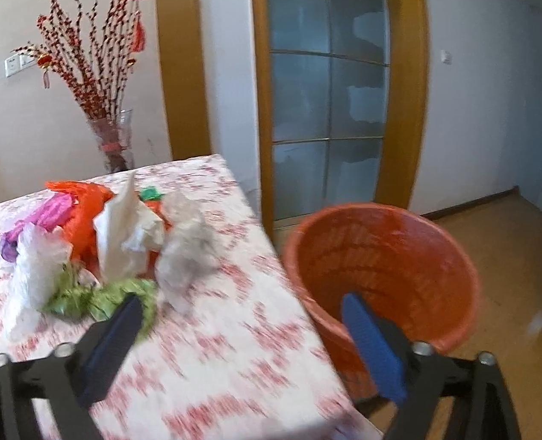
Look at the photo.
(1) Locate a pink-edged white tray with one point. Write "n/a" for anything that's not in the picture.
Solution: n/a
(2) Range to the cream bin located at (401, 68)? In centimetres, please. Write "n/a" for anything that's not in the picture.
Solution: n/a
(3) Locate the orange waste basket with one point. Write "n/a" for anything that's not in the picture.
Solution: (382, 267)
